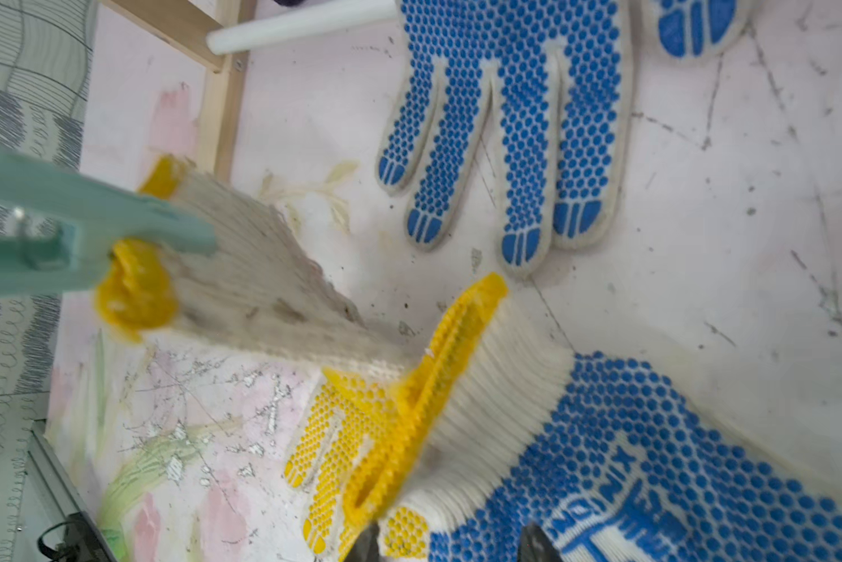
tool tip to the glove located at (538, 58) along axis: 12 centimetres
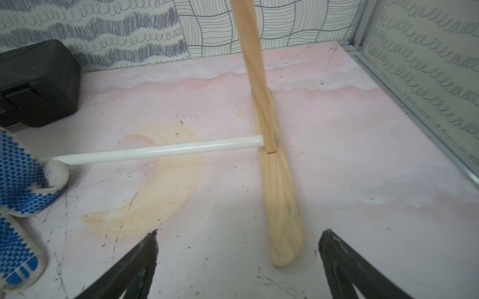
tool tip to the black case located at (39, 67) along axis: 21 centimetres
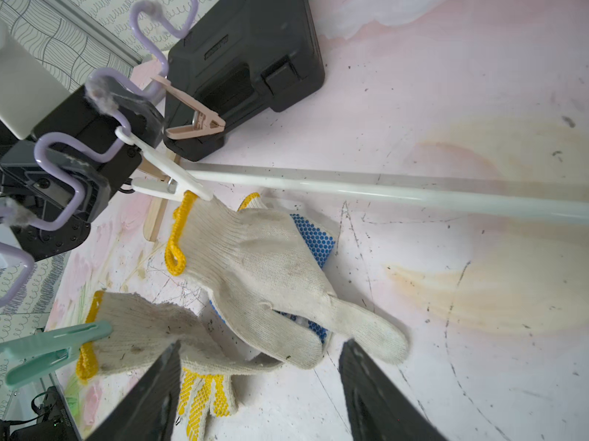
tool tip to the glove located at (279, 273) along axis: 10 centimetres
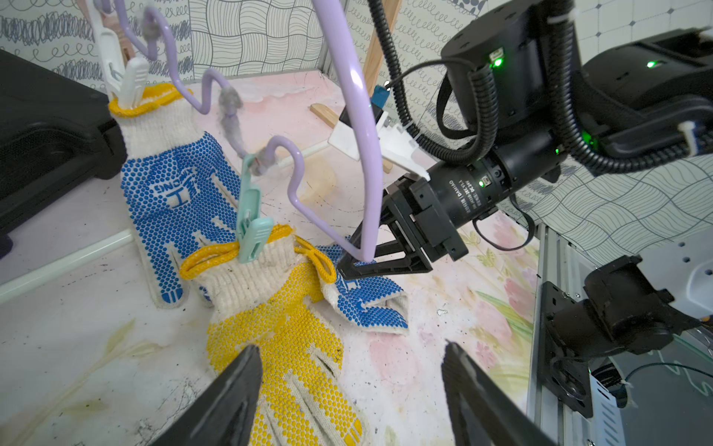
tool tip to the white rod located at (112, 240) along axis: 14 centimetres
